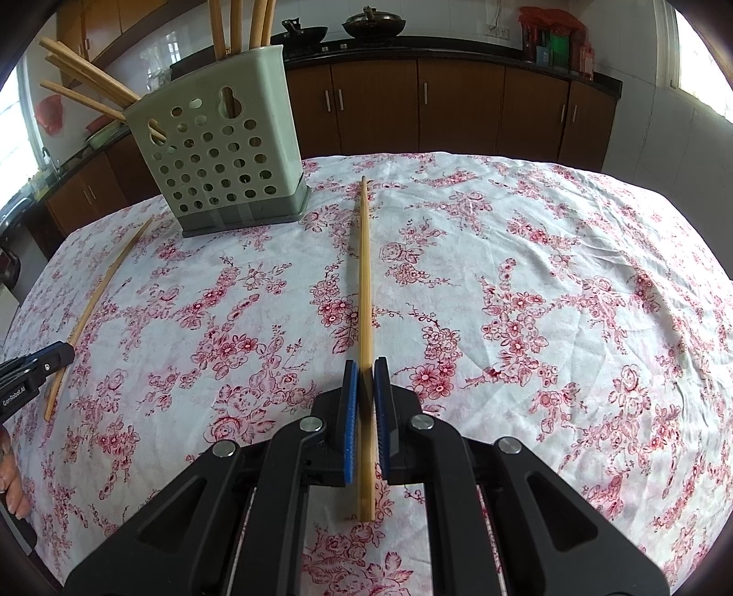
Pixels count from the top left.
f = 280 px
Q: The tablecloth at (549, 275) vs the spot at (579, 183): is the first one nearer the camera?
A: yes
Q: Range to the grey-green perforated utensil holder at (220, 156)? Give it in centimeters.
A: 17.5
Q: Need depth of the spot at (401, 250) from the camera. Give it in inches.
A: 7.5
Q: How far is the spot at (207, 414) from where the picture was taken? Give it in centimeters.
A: 12.1
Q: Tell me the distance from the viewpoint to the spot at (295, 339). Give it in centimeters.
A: 14.9
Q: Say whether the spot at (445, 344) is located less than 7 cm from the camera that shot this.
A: no
